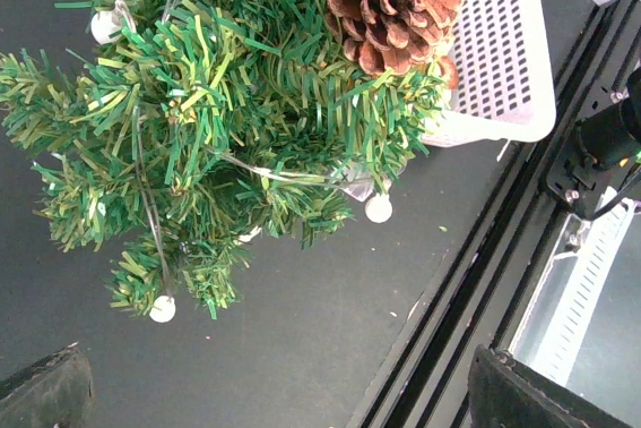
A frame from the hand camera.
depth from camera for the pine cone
Approximately 13.0cm.

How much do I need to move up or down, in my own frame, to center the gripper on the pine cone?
7.1cm up.

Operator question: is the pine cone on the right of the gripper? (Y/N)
Y.

